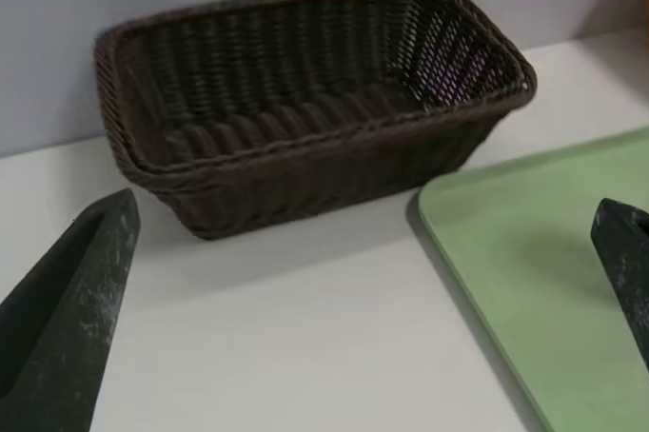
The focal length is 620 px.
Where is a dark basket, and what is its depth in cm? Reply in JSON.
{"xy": [303, 98], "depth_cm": 56.6}
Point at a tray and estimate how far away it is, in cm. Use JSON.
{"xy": [505, 212], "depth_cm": 47.7}
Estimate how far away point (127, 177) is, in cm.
37.5
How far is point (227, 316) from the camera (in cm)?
42.1
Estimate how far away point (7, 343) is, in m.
0.082
